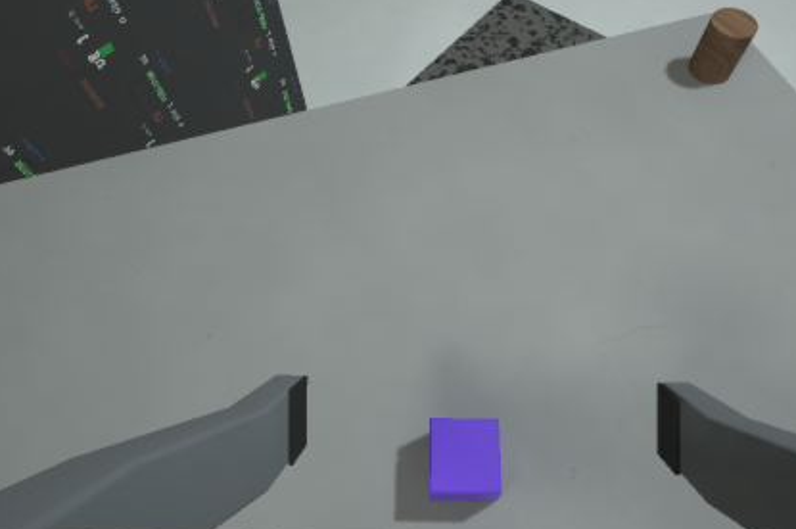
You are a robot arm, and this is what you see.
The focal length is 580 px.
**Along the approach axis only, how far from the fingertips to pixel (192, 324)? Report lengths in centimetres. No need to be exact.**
14

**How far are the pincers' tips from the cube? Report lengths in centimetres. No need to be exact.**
10

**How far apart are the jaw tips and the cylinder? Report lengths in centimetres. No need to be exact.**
32

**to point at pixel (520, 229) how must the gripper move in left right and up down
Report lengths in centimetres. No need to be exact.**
right by 3 and up by 5

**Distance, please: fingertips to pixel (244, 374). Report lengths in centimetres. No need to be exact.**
17

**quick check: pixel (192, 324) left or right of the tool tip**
left

